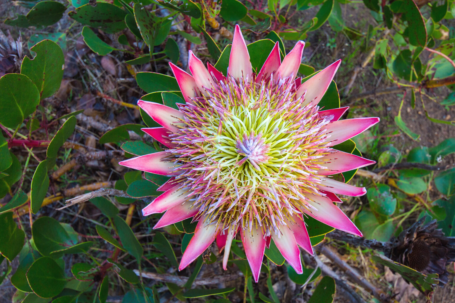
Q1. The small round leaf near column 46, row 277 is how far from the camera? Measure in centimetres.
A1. Depth: 30.3 cm.

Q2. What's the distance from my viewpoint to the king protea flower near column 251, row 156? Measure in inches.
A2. Roughly 8.9 in from the viewpoint.

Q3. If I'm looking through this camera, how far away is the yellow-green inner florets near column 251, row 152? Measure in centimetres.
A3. It's 22.5 cm away.

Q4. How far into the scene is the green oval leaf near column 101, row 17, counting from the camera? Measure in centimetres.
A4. 31.5 cm from the camera.

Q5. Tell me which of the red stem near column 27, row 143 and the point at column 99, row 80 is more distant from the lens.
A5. I'd go with the point at column 99, row 80.

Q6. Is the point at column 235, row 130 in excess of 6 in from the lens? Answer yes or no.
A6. Yes.

